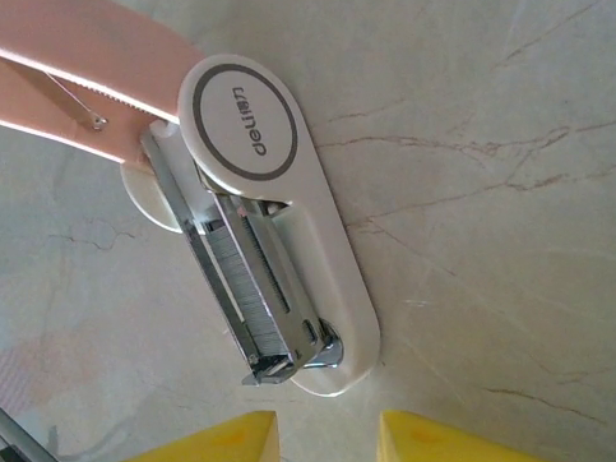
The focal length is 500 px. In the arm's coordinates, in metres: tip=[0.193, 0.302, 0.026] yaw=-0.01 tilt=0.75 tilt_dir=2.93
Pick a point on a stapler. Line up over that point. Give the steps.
Stapler: at (330, 246)
Going straight down, the gripper lands at: (376, 399)
Error right in the picture ≈ -0.006 m
Error up in the picture ≈ 0.034 m
Picture right, in the arm's axes = (cos(yaw), sin(yaw)) = (cos(-0.01), sin(-0.01)) = (1.000, -0.010)
Picture up, in the arm's axes = (-sin(yaw), cos(yaw)) = (0.010, 1.000)
Move = error right * picture right + error up * picture up = -0.006 * (1.000, -0.010) + 0.034 * (0.010, 1.000) = (-0.006, 0.034) m
Goal = tip + move = (0.193, 0.302) + (-0.006, 0.034) = (0.187, 0.336) m
Length of the move = sqrt((-0.006)^2 + 0.034^2) = 0.035 m
Lined up already (within 0.02 m)? 0.035 >= 0.02, so no
